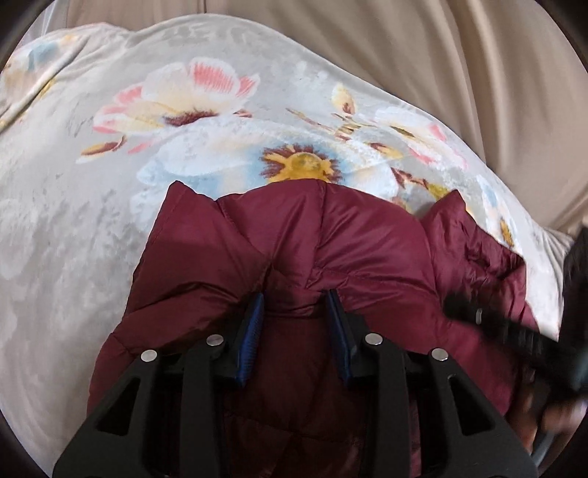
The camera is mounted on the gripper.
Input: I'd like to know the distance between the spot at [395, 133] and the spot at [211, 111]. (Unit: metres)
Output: approx. 0.226 m
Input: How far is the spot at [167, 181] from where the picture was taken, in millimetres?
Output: approx. 151 mm
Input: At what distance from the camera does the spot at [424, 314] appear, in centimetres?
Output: approx. 12.0 cm
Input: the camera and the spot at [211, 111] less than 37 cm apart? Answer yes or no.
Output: yes
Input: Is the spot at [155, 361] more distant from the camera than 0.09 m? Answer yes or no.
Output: no
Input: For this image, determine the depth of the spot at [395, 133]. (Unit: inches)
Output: approx. 9.9 in
